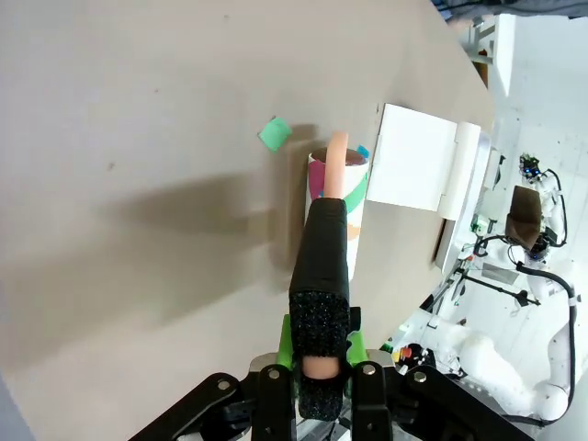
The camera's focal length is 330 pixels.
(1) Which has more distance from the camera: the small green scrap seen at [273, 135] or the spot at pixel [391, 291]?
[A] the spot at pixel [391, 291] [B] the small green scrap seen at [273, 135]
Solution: A
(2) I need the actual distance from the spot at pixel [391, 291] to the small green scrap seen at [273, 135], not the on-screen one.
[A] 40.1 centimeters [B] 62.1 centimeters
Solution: A
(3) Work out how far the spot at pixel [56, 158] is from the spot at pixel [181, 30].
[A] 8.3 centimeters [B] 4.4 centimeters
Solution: A
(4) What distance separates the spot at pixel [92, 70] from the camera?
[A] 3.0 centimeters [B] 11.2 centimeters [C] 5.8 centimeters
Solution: B
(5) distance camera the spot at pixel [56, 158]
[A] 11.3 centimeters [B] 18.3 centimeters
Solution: A
